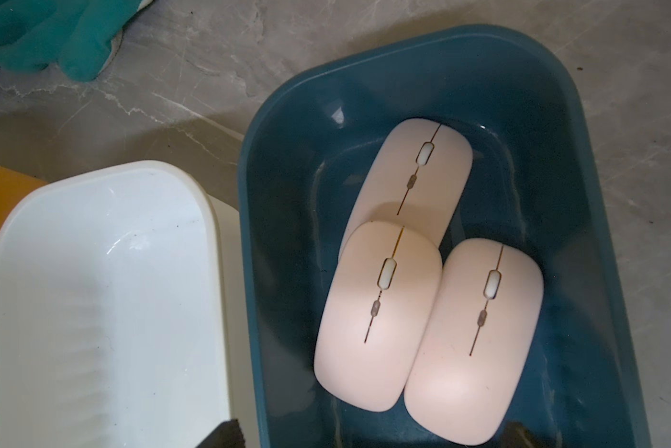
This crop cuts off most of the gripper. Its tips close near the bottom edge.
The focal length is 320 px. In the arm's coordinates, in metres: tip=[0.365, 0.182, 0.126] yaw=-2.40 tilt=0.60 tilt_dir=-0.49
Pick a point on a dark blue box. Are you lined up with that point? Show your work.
Dark blue box: pixel (591, 264)
Where the gripper would land, going straight down: (397, 369)
Gap right in the picture: about 0.086 m
Gap up in the picture: about 0.053 m
Picture right, in the arm's axes = (cos(yaw), sin(yaw)) = (cos(-2.40), sin(-2.40)) = (-0.737, -0.675)
Picture up, in the arm's axes = (-sin(yaw), cos(yaw)) = (0.675, -0.737)
Move = gap right * picture right + gap up * picture up = 0.086 * (-0.737, -0.675) + 0.053 * (0.675, -0.737) = (-0.028, -0.097) m
Target = tip + move = (0.365, 0.182) + (-0.028, -0.097) = (0.337, 0.085) m
Distance to move = sqrt((-0.028)^2 + (-0.097)^2) = 0.101 m
Lined up (within 0.02 m)? 0.101 >= 0.02, so no
